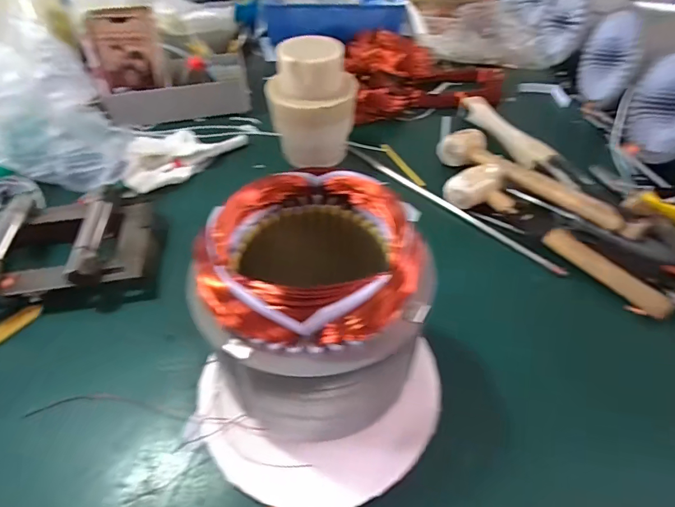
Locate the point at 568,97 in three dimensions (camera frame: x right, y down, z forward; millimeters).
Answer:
(406, -274, 726)

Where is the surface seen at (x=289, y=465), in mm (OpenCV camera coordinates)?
(-37, 162, 316)

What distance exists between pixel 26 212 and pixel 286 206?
363mm

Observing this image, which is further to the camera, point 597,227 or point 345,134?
point 345,134

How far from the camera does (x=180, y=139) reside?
0.586 meters

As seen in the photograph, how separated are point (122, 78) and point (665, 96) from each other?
79.6 centimetres

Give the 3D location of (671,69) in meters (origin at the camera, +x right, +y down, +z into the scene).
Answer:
(0.465, -0.256, 0.576)

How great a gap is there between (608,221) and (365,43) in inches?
23.52

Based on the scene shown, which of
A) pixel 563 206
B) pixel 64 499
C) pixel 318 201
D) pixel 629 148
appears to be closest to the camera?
pixel 318 201

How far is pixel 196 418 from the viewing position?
13.45 inches

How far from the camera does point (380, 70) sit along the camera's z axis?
2.491 ft

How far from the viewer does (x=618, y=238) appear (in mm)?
429

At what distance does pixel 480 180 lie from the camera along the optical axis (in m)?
0.500

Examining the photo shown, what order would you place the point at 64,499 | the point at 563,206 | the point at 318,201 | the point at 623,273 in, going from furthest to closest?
1. the point at 563,206
2. the point at 623,273
3. the point at 64,499
4. the point at 318,201

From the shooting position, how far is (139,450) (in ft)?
1.324

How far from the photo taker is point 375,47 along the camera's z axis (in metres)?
0.827

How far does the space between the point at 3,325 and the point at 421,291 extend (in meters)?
0.423

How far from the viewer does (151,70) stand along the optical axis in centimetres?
64.5

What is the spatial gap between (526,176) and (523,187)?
0.014 m

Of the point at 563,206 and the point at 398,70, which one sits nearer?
the point at 563,206

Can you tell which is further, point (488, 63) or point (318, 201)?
point (488, 63)

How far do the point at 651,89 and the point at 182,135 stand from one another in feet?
2.241

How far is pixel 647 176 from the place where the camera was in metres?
0.595
